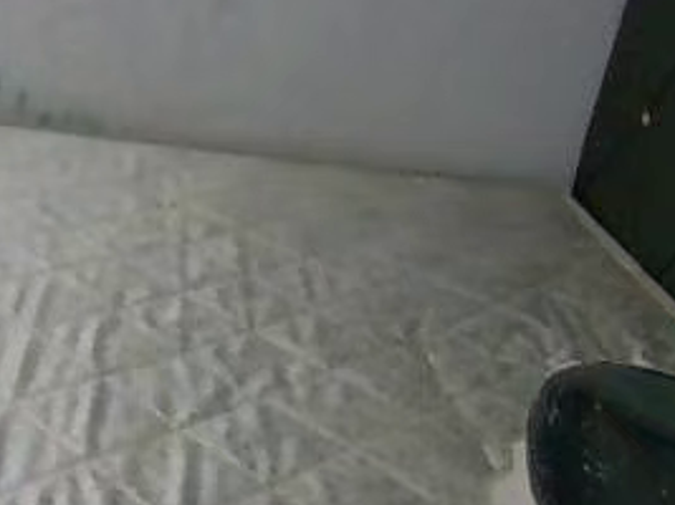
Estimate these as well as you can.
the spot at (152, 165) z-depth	1.375m.
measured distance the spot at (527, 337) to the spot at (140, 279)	0.403m.
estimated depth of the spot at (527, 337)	1.101m.
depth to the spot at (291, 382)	0.921m.
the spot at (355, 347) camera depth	1.007m.
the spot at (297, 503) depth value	0.759m.
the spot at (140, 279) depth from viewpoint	1.050m.
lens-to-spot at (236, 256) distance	1.151m.
